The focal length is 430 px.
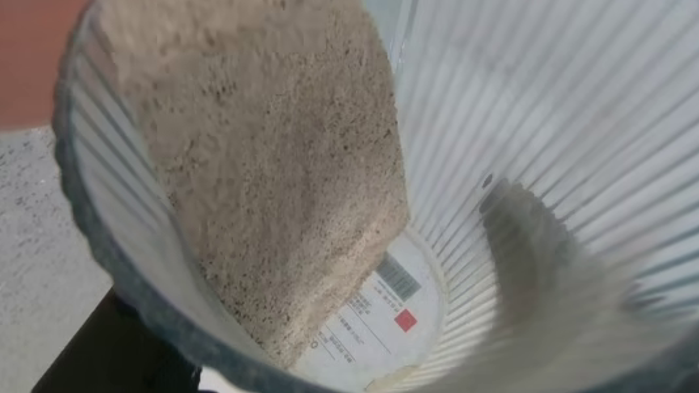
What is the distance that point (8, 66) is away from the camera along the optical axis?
96 mm

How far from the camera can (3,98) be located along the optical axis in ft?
0.299

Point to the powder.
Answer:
[261, 164]

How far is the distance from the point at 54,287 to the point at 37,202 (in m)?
0.138

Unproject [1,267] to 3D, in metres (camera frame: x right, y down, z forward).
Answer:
(-0.224, 0.046, 0.256)

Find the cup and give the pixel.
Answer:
[587, 139]

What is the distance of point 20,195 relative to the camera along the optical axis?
0.731 feet

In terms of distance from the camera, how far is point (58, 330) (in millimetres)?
420

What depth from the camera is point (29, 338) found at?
371 mm

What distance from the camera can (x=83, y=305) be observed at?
0.433 m

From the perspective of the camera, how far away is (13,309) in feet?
1.005

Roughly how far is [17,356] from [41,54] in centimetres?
40.9

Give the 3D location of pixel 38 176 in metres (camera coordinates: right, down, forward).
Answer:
(-0.174, -0.012, 0.225)

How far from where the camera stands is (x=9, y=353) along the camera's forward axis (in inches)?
14.00
